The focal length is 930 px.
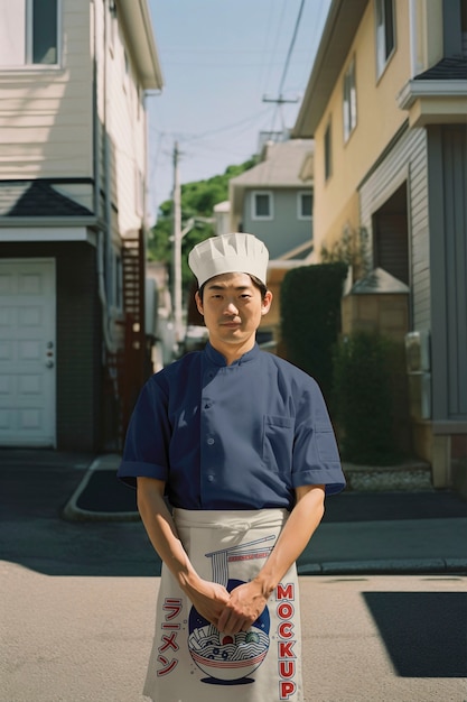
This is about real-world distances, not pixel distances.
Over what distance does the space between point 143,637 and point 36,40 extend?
1042cm

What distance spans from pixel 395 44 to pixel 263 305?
33.7 feet

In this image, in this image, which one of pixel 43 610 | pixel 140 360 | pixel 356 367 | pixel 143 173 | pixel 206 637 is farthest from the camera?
pixel 143 173

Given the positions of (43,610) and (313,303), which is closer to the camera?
(43,610)

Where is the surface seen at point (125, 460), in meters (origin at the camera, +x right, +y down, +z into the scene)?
(-0.32, 0.32, 2.74)

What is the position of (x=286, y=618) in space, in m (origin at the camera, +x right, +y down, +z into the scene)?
(0.15, 0.76, 2.62)

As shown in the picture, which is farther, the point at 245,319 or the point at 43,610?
the point at 43,610

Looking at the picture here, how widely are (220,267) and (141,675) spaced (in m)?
2.67

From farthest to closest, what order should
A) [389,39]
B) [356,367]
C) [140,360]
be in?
[140,360] > [389,39] > [356,367]

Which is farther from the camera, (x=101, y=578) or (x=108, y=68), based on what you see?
(x=108, y=68)

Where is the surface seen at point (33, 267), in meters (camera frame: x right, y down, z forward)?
(-2.92, -1.22, 13.52)

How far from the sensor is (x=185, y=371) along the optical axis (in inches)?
111

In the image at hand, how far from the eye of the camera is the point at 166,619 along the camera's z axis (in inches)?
105

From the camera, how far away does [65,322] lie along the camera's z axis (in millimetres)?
13367

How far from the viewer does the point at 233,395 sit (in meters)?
2.70

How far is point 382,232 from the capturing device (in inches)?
577

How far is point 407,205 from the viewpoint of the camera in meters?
13.1

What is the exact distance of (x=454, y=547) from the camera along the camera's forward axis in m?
7.48

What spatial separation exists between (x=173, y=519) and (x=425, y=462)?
27.3 ft

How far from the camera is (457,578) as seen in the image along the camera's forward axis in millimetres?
6785

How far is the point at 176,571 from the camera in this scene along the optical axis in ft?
8.46

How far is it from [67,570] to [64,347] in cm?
652

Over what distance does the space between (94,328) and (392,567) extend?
7399 mm
